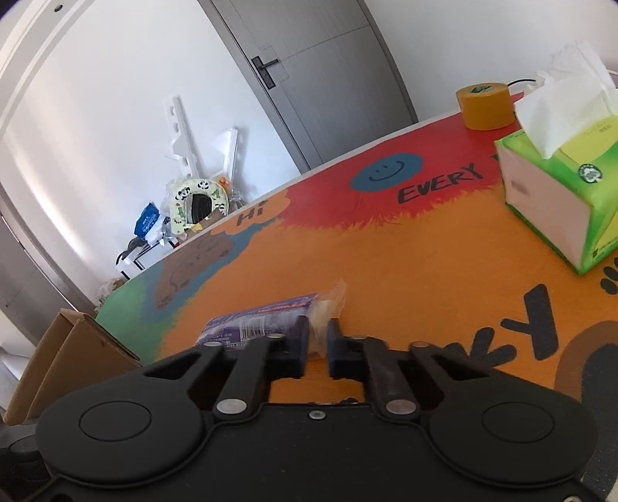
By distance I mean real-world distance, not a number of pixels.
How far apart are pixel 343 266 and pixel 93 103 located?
2.214 m

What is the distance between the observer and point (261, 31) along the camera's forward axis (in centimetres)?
130.5

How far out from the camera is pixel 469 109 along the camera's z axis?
306 millimetres

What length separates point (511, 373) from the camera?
11.2 centimetres

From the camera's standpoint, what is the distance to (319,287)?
235 millimetres

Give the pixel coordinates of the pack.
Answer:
(328, 305)

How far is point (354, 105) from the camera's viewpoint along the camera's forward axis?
5.334 feet

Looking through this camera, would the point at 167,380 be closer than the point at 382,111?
Yes

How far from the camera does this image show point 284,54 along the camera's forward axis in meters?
1.404

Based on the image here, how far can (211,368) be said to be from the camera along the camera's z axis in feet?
0.247

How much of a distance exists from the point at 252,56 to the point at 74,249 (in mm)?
2260

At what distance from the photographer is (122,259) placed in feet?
6.068

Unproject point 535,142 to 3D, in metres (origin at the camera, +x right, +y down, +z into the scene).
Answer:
(0.131, -0.068, 0.127)

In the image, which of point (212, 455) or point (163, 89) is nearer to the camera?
point (212, 455)

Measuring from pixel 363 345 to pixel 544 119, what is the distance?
0.547 feet

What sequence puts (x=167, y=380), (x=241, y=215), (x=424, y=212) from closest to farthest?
(x=167, y=380) < (x=424, y=212) < (x=241, y=215)

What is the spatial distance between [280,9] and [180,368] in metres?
1.887

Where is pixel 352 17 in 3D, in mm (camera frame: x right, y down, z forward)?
(207, -1421, 1288)
